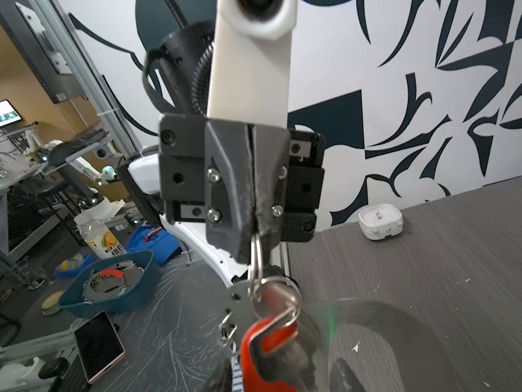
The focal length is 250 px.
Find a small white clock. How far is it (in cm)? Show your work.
Position in the image: (379, 219)
Edges: (360, 226), (402, 216)
Span in the image = sqrt((402 - 360)^2 + (226 - 216)^2) = 43 px
Real span ≈ 9.7 cm
Distance = focal length * real span / span in the image = 250 * 9.7 / 43 = 56.4 cm
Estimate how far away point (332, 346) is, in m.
0.443
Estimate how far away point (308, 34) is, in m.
0.509
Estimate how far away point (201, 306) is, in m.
0.592
